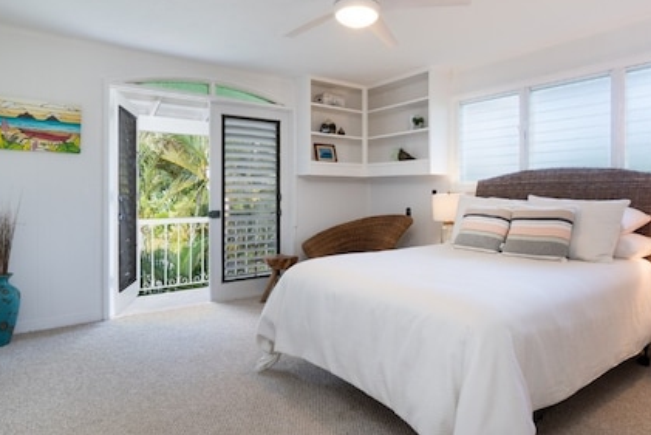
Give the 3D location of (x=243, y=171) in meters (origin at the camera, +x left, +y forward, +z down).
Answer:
(0.88, 4.74, -0.53)

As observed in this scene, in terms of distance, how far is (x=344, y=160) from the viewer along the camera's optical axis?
17.1ft

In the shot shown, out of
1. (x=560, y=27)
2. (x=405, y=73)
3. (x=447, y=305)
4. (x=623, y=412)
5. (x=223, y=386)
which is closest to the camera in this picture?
(x=447, y=305)

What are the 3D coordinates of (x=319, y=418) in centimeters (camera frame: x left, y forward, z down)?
(1, 218, 101)

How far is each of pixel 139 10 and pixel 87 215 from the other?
1.87m

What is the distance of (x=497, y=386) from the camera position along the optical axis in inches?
56.1

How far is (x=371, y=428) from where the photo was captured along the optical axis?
6.76ft

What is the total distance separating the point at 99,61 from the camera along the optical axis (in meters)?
3.92

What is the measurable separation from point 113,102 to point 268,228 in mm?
1971

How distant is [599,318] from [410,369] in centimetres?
104

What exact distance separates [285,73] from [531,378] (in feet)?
13.1

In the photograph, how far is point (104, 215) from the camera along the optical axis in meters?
4.02

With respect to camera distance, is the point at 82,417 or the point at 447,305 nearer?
the point at 447,305

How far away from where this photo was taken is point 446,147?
4.30 m

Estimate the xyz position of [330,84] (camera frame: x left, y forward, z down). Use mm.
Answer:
(-83, 4963, -1609)

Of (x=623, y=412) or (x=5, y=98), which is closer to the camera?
(x=623, y=412)

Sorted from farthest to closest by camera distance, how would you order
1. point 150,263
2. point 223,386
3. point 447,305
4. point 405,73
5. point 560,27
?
point 150,263 → point 405,73 → point 560,27 → point 223,386 → point 447,305

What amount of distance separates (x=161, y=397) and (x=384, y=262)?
146cm

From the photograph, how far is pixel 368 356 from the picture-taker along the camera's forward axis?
1.96m

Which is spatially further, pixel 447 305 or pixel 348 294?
pixel 348 294

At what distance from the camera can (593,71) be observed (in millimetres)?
3123

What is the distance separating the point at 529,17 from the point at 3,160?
4.28 m

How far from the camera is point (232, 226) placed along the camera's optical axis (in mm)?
4706
